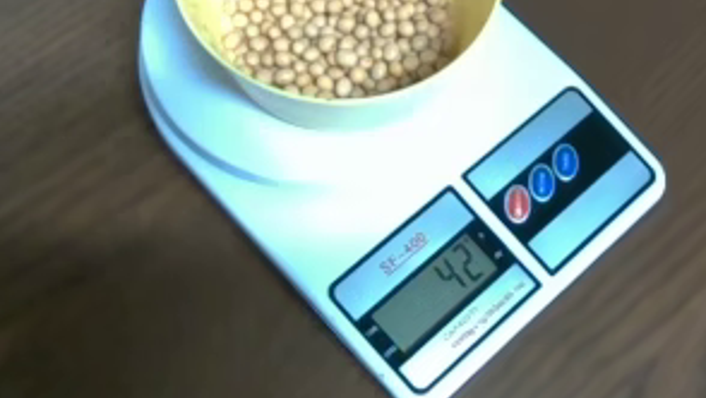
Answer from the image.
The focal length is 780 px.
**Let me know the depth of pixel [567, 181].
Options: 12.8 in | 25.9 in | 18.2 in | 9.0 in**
12.8 in

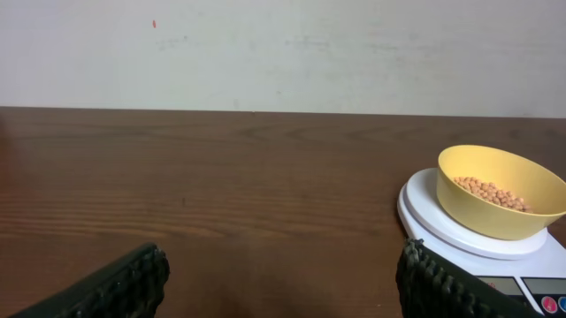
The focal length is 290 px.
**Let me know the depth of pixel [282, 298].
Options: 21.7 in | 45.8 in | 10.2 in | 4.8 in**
10.2 in

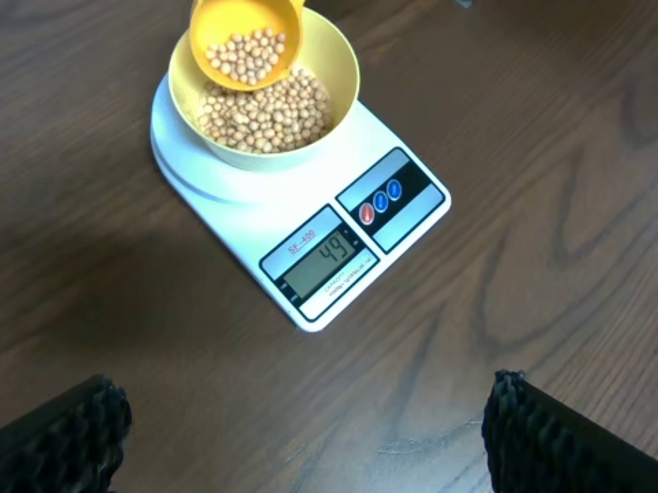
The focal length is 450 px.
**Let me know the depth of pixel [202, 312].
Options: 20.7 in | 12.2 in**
12.2 in

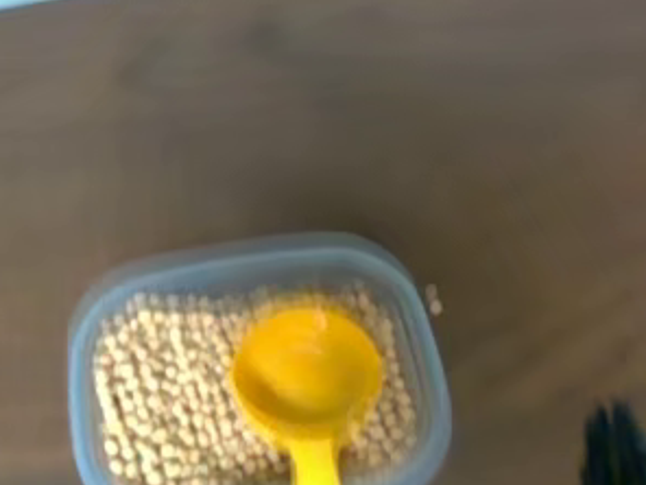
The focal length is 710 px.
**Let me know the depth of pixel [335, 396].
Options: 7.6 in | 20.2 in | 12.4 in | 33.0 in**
12.4 in

